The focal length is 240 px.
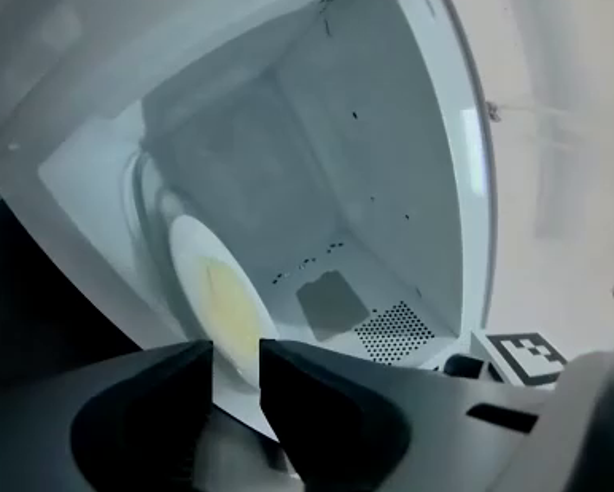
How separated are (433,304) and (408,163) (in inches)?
6.09

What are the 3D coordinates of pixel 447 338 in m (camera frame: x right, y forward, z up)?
(0.141, 0.229, -0.090)

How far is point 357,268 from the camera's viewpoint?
35.7 centimetres

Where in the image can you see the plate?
[210,293]

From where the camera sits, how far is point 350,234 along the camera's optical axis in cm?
40.7

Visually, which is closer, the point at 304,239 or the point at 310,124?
the point at 310,124

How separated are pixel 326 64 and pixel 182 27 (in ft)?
0.45

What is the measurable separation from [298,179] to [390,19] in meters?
0.27

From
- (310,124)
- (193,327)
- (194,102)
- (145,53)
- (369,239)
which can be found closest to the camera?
(145,53)

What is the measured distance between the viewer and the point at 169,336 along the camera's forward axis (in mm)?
123

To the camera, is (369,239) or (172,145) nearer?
(172,145)

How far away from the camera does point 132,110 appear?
0.432 feet

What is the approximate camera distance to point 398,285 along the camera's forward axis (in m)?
0.30

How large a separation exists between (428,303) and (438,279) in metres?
0.05

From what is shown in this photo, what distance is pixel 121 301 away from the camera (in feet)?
0.34

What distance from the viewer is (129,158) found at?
135mm

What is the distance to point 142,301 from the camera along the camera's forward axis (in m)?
0.11

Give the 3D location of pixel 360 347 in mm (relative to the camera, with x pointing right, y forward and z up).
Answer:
(60, 261, -110)
